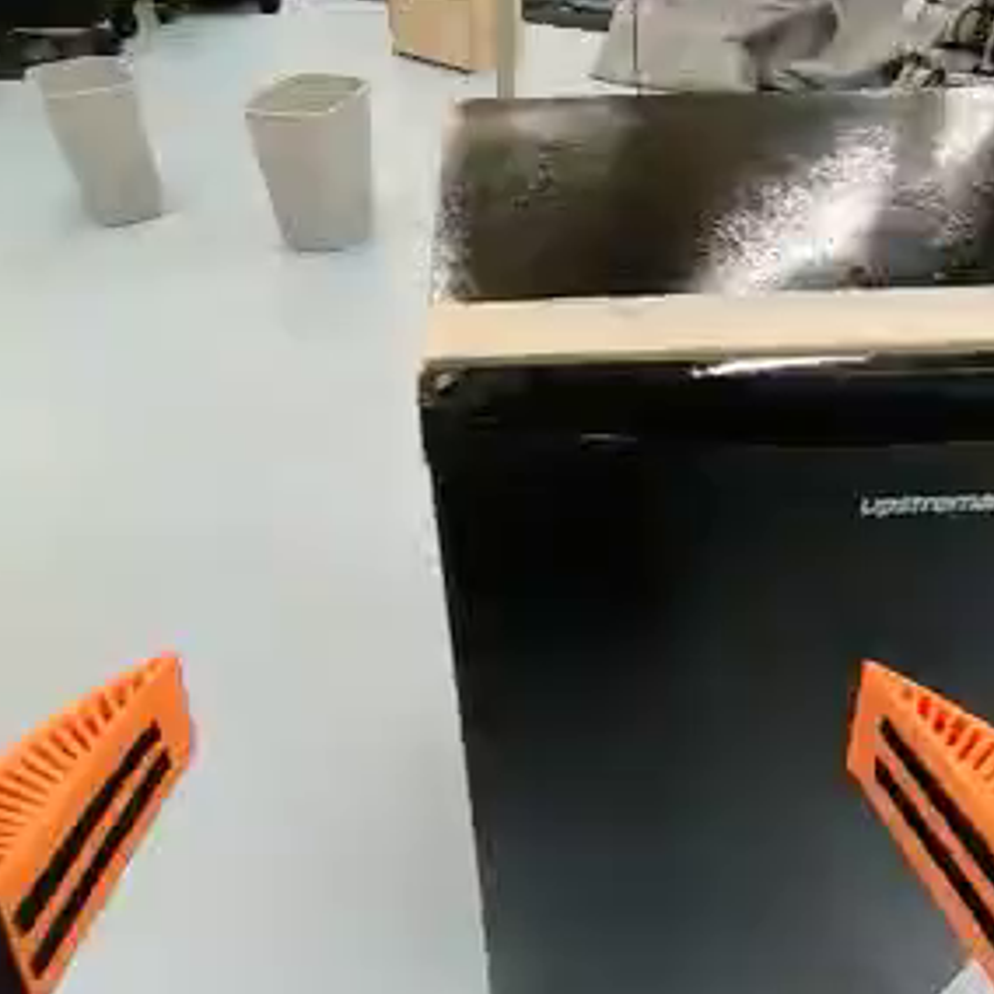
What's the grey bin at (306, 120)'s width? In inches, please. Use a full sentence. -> In reality, the grey bin at (306, 120) is 10.7 in wide.
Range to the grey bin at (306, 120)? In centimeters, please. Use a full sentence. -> In camera coordinates, the grey bin at (306, 120) has a depth of 202.1 cm.
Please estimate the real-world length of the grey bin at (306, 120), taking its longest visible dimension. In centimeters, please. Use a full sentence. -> The length of the grey bin at (306, 120) is about 44.5 cm.
